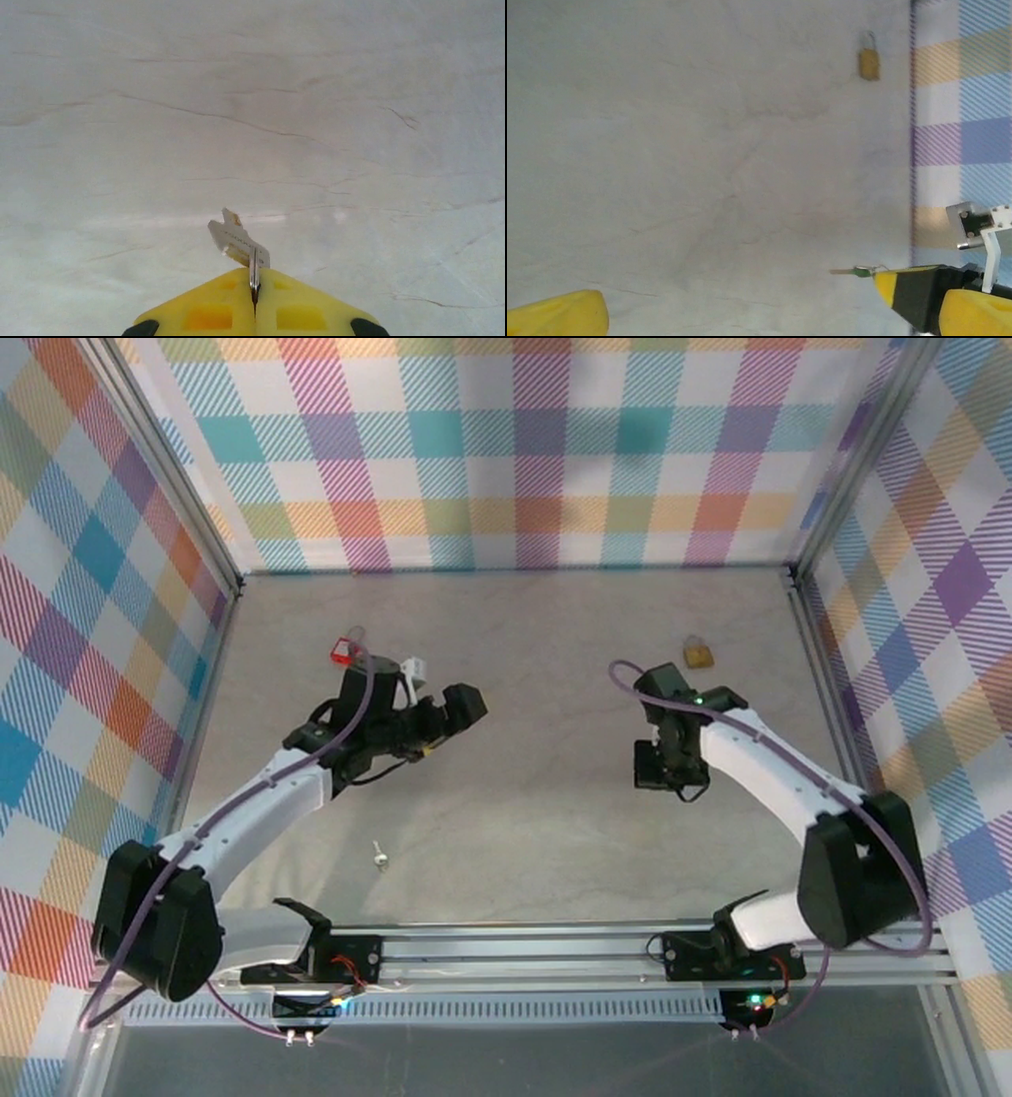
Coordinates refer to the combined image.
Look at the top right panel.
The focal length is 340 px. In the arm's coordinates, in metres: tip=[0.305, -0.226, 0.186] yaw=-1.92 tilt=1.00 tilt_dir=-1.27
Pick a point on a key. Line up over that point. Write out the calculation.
Key: pixel (853, 271)
Where the gripper would land: (552, 256)
Gap right in the image ~ 0.379 m
Gap up in the image ~ -0.062 m
Image right, in the arm's axes = (cos(yaw), sin(yaw)) = (cos(-1.92), sin(-1.92)) = (-0.342, -0.940)
Image up, in the arm's axes = (-sin(yaw), cos(yaw)) = (0.940, -0.342)
Move = gap right * image right + gap up * image up = 0.379 * (-0.342, -0.940) + (-0.062) * (0.940, -0.342) = (-0.188, -0.335) m
New position = tip + move = (0.305, -0.226) + (-0.188, -0.335) = (0.117, -0.561) m
Distance to move = sqrt((-0.188)**2 + (-0.335)**2) = 0.384 m
Lined up before moving (within 0.02 m)? 0.384 >= 0.02, so no
